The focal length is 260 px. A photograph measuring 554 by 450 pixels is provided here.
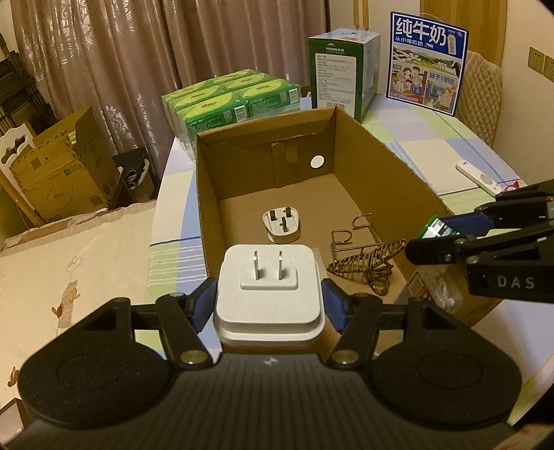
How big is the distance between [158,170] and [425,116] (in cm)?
158.2

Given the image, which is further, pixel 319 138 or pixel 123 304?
pixel 319 138

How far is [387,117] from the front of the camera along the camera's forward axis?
0.579 meters

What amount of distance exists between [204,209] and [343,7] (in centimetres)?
126.7

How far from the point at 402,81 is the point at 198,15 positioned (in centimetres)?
108.0

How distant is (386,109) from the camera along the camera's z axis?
613 mm

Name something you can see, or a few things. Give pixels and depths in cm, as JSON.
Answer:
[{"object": "white two-pin adapter", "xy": [268, 287], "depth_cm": 12.9}]

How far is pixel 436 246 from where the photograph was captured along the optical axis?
0.462ft

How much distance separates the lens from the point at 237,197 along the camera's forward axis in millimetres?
418

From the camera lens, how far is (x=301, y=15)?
3.669 feet

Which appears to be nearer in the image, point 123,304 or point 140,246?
point 123,304

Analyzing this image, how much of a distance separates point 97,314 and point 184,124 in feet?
1.432

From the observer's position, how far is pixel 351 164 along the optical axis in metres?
0.362

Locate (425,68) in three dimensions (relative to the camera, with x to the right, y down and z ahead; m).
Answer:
(0.434, -0.423, 0.532)

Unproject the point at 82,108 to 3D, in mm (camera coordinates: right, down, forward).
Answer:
(-816, -482, 826)

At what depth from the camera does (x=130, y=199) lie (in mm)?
1248

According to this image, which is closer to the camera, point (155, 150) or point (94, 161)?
point (94, 161)

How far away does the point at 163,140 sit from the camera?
59.56 inches
